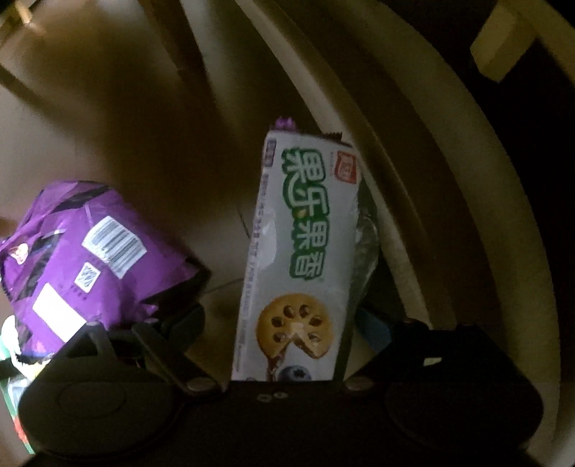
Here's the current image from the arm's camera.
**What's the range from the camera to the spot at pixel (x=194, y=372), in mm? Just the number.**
61

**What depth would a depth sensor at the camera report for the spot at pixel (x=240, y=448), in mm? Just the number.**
38

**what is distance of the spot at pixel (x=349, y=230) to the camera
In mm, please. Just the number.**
94

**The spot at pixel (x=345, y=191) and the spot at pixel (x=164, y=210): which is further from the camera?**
spot at pixel (x=164, y=210)

